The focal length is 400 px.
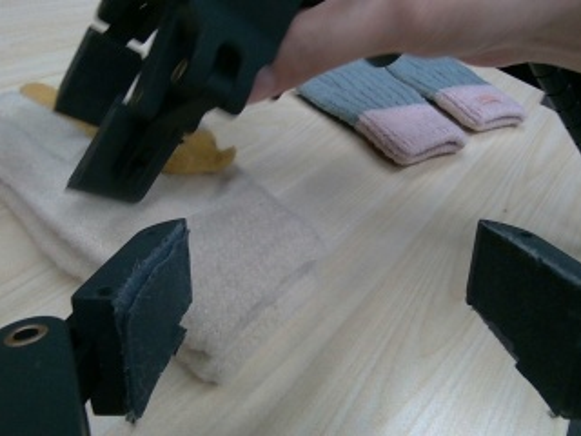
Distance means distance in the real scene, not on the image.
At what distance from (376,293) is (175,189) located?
0.378 ft

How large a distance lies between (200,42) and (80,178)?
2.60 inches

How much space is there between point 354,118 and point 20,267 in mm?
227

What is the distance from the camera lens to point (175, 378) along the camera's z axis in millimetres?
159

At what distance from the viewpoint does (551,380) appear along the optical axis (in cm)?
7.3

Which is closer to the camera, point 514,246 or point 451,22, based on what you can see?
point 514,246

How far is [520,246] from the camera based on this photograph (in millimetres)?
82

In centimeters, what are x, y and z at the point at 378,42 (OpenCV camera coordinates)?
(3.0, -6.0, 13.5)

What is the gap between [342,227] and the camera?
0.766 ft

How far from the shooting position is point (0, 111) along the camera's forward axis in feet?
0.660

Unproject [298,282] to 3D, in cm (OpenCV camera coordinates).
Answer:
(0.4, 3.2, 19.5)

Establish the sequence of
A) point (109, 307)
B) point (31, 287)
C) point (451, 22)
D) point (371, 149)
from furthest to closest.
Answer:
point (371, 149) > point (31, 287) > point (451, 22) > point (109, 307)

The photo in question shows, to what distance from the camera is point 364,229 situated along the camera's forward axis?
0.235 metres

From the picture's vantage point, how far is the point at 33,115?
203 millimetres

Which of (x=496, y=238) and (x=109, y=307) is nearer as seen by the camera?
(x=109, y=307)

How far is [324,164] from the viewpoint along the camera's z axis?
0.887 feet

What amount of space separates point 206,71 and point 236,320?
0.320ft

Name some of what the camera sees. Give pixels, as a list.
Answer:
- cream glove (137,226)
